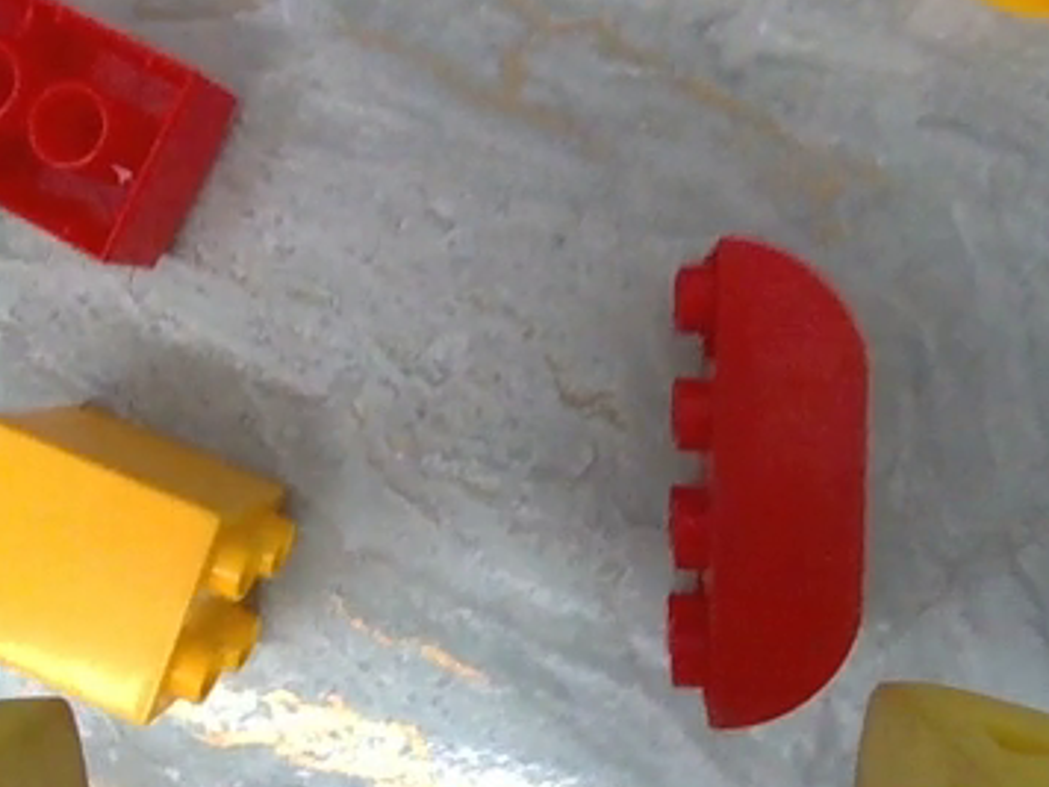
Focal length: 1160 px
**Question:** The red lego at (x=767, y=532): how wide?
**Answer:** Roughly 2.0 centimeters

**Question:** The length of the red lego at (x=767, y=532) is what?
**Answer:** Roughly 6.0 centimeters

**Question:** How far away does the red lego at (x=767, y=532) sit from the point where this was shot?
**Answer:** Roughly 14.6 centimeters

